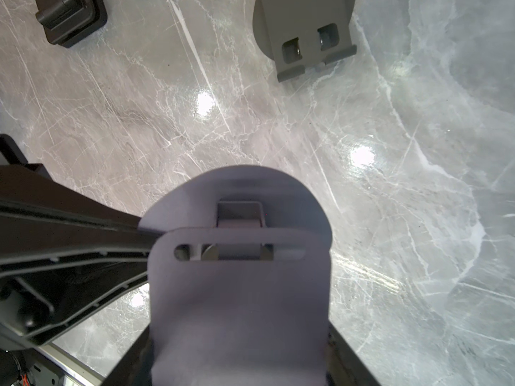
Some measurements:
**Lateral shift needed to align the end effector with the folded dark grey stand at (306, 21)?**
right: 5.0 centimetres

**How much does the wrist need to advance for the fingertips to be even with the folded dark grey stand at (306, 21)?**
16.4 centimetres

